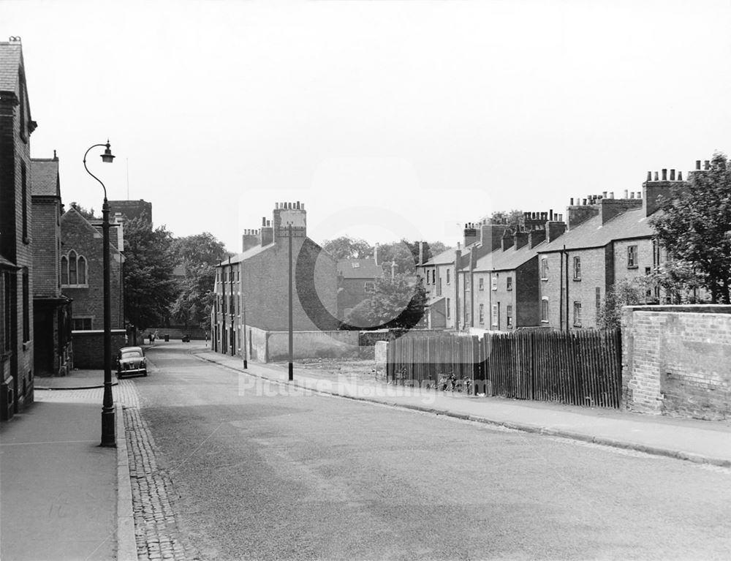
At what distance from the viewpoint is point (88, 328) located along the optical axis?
4781 cm

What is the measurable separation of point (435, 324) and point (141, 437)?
48.9 m

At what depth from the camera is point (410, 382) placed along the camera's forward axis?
30.2m

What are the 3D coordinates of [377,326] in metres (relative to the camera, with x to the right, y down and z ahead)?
(0.84, 3.21, 49.81)

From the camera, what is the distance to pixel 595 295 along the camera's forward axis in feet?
131

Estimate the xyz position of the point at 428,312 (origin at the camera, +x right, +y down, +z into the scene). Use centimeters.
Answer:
(539, 274, 6091)

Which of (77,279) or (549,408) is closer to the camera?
(549,408)

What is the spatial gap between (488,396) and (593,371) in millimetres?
5761

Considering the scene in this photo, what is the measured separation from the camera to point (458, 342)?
1034 inches

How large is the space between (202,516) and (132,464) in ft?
15.7

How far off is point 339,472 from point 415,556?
4.30m

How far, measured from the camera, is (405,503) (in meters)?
9.30

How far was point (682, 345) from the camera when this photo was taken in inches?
601

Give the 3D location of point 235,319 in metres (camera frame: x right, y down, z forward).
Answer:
(-10.97, 3.28, 60.44)

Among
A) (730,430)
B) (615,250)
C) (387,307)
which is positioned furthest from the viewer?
(387,307)

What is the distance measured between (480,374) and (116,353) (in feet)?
89.5

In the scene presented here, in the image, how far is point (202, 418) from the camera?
1967 centimetres

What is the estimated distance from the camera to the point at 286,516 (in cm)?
892

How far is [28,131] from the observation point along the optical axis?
24.6 metres

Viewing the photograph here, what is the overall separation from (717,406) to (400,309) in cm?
3314

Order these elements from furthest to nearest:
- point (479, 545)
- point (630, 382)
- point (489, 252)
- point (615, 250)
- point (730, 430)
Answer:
point (489, 252) > point (615, 250) > point (630, 382) > point (730, 430) > point (479, 545)

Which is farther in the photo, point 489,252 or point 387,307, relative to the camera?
point 489,252

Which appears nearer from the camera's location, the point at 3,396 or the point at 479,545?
the point at 479,545
